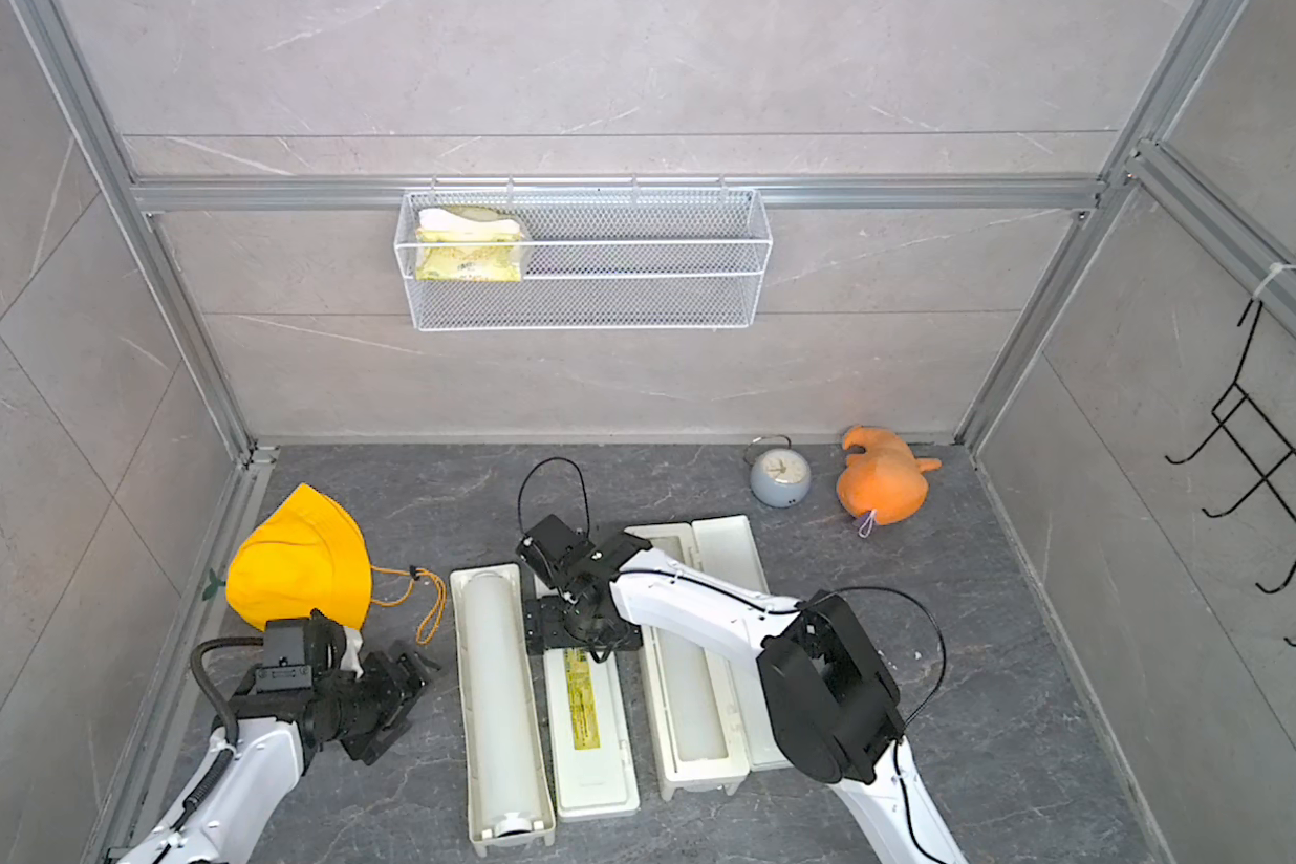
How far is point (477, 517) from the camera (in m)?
1.136
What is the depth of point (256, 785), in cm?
53.8
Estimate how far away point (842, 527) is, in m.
1.120
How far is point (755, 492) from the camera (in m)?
1.150
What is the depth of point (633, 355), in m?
1.146
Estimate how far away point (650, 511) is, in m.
1.147
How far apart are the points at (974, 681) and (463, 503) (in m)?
0.734
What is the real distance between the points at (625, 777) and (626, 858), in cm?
8.3
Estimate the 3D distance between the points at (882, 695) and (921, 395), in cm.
74.0
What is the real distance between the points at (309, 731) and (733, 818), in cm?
48.4
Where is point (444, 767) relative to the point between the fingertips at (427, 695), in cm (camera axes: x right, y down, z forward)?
1.6, 8.8, 1.8
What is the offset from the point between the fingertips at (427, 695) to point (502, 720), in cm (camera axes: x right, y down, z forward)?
8.7, 2.8, -0.5
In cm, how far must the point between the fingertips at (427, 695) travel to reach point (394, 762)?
9.8
